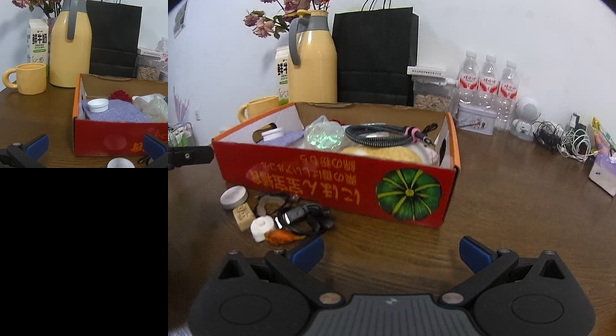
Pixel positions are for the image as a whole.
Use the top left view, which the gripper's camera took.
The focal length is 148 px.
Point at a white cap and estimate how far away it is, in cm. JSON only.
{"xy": [98, 105], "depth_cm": 27.6}
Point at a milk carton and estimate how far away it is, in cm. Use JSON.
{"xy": [38, 41], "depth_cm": 49.3}
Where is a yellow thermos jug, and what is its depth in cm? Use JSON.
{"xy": [69, 45], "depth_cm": 42.1}
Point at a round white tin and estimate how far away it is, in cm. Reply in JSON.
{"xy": [120, 166], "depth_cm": 19.5}
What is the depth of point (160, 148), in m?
0.102
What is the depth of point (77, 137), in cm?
19.6
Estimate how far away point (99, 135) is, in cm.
19.5
